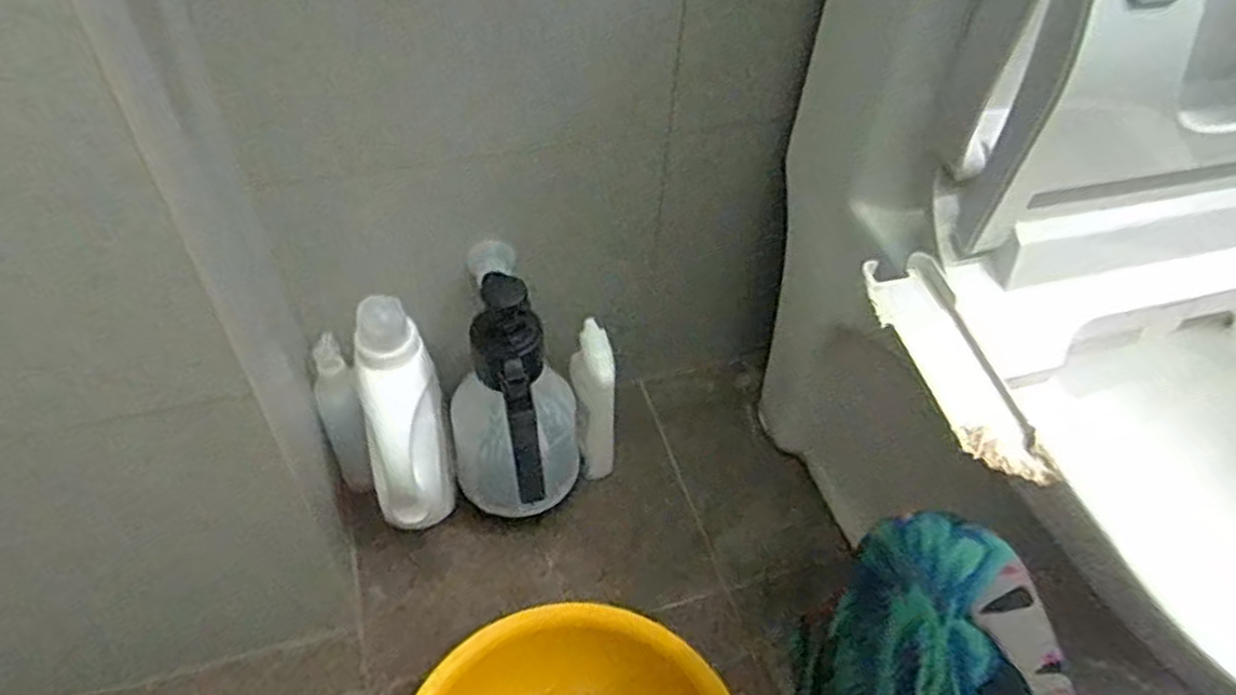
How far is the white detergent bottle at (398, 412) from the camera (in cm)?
82.1
